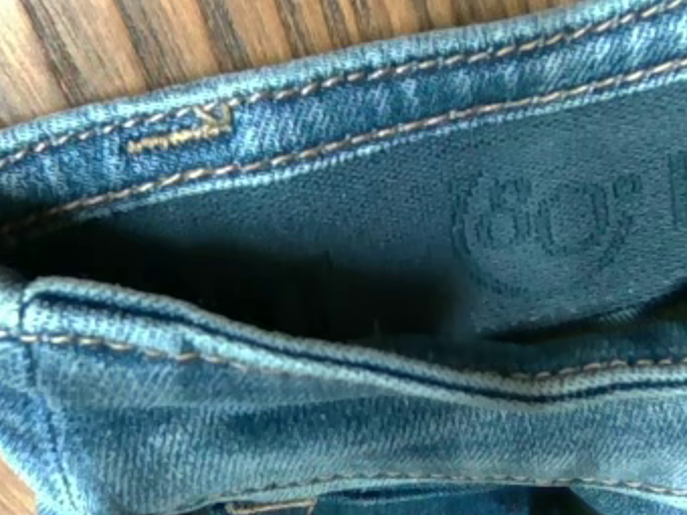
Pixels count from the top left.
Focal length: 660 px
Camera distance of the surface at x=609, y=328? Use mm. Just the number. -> 84
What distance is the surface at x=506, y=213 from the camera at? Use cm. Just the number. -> 7.6
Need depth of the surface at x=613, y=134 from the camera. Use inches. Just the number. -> 2.9
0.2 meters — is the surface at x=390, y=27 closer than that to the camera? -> Yes.
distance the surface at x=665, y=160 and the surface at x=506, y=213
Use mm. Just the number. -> 20
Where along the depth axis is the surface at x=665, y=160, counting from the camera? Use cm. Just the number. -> 7.6
